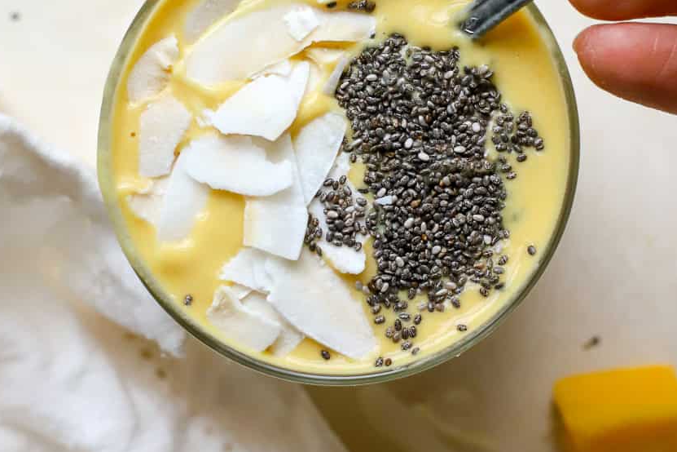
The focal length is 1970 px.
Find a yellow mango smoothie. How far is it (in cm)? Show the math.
Pixel: (336, 144)
Edge pixels: (142, 8), (529, 281)
Size in pixels = √((529 − 142)² + (281 − 8)²) = 474 px
Real size ≈ 7.7 cm
Depth = focal length × real size / size in pixels = 1970 × 7.7 / 474 = 32.0 cm
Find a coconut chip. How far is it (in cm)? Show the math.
Pixel: (278, 212)
Edge pixels: (272, 254), (288, 134)
Size in pixels = √((288 − 272)² + (254 − 134)²) = 121 px
Real size ≈ 2.0 cm
Depth = focal length × real size / size in pixels = 1970 × 2.0 / 121 = 32.6 cm
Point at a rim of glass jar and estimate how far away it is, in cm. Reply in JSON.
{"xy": [177, 306], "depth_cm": 32.4}
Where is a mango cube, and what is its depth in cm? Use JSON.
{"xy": [634, 440], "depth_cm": 36.5}
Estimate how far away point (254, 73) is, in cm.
32.0
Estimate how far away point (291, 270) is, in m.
0.32
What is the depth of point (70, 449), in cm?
35.3
